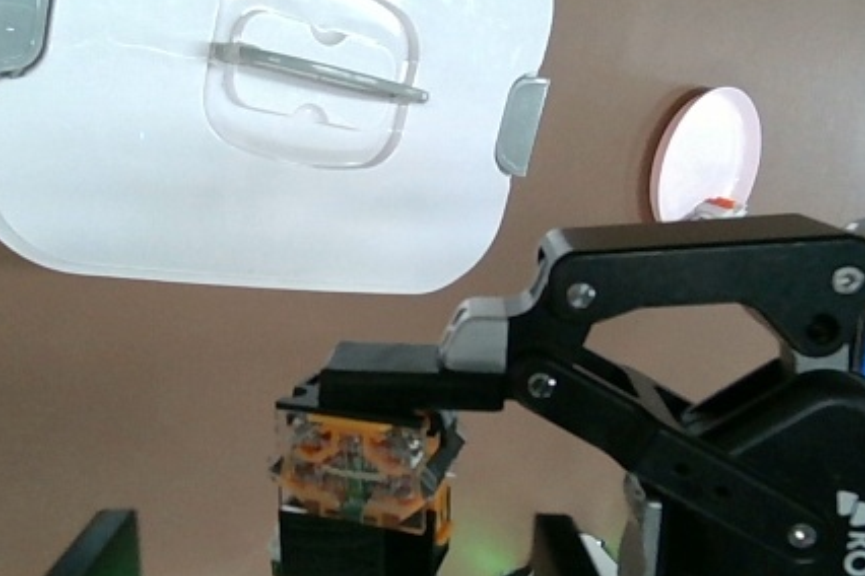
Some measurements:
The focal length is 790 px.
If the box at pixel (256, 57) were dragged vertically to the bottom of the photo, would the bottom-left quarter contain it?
yes
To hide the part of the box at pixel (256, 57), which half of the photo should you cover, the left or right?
left
